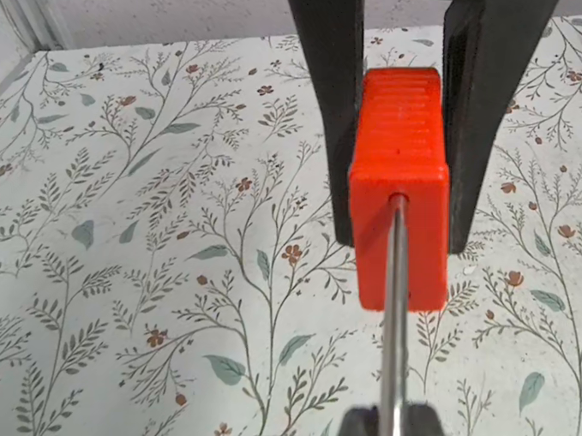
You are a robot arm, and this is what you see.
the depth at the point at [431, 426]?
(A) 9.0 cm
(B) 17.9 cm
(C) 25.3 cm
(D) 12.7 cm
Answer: A
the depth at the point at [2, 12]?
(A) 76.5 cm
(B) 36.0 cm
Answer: A
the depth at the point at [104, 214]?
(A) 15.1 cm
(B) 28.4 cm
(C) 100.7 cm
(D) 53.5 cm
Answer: D
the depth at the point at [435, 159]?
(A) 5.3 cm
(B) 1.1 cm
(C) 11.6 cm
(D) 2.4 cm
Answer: C
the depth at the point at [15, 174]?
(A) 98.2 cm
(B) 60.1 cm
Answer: B
